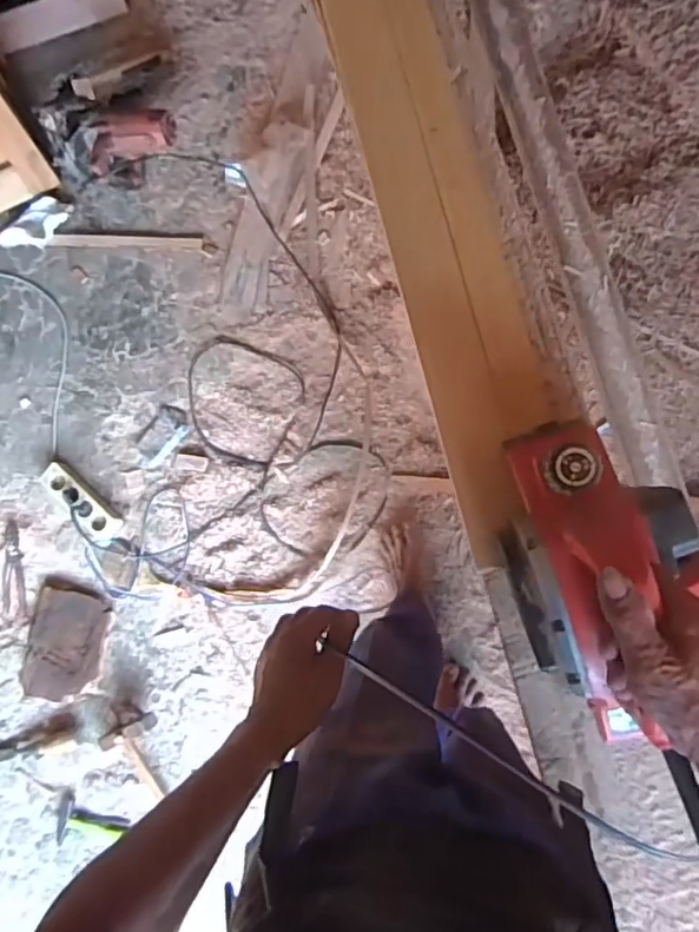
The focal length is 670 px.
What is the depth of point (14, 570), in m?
1.480
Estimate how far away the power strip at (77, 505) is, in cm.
144.3
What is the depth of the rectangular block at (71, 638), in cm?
141.6
